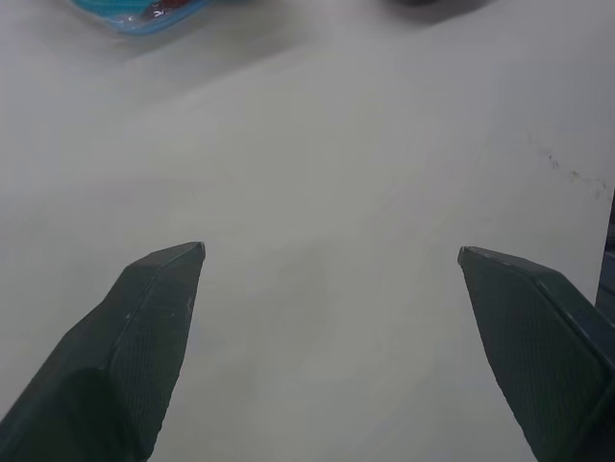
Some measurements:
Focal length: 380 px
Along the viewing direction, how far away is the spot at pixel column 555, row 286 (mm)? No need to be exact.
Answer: It's roughly 70 mm from the lens.
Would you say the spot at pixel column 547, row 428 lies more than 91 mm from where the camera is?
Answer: nope
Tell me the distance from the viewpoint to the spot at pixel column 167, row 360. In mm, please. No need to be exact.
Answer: The camera is 75 mm from the spot at pixel column 167, row 360.
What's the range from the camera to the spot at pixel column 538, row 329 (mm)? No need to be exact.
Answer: The camera is 68 mm from the spot at pixel column 538, row 329.
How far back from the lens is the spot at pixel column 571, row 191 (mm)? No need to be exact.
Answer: 197 mm, roughly.
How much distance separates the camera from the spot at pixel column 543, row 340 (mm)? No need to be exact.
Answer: Close to 67 mm.
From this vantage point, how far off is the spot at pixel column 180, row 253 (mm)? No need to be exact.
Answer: About 86 mm.
